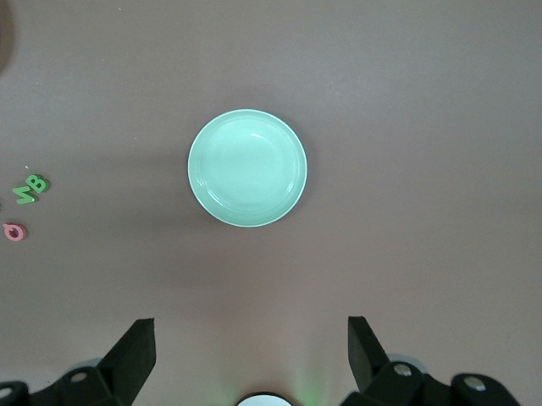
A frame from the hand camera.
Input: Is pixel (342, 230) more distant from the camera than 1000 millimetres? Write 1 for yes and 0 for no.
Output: 0
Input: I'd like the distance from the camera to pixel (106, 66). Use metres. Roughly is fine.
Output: Roughly 0.52 metres.
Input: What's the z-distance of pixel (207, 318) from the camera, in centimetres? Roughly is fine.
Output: Pixel (207, 318) sits about 65 centimetres away.
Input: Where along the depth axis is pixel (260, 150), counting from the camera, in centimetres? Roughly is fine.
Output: 56 centimetres or so.
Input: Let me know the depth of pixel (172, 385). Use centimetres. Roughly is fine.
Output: Its depth is about 69 centimetres.
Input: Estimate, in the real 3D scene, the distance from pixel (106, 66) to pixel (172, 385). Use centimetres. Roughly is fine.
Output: Approximately 63 centimetres.
